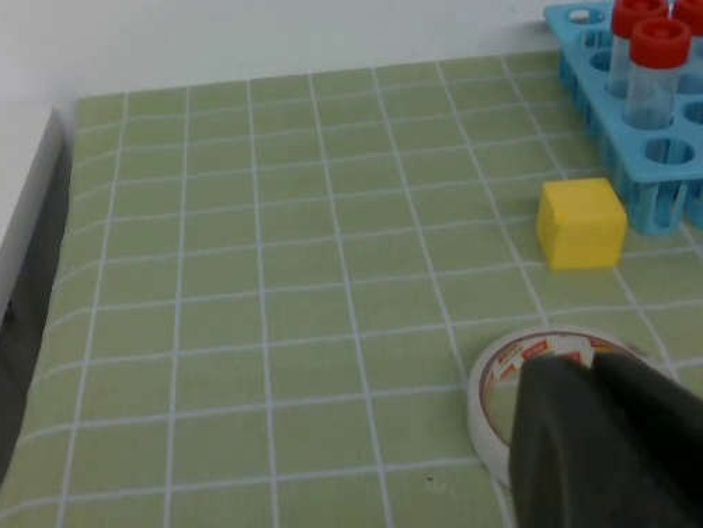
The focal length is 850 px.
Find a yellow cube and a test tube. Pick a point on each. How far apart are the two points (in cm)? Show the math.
Yellow cube: at (583, 219), depth ≈ 47.1 cm
Test tube: at (661, 40), depth ≈ 46.2 cm
Gap across the image ≈ 10.4 cm
Depth gap = 47.1 - 46.2 = 0.9 cm
Distance = sqrt(gap across the image^2 + depth gap^2) = sqrt(10.4^2 + 0.9^2) = 10.4 cm
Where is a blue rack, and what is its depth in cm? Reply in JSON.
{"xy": [654, 166], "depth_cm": 47.5}
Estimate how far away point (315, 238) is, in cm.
54.2
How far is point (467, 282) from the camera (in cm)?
49.3
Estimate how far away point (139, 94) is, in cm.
71.7
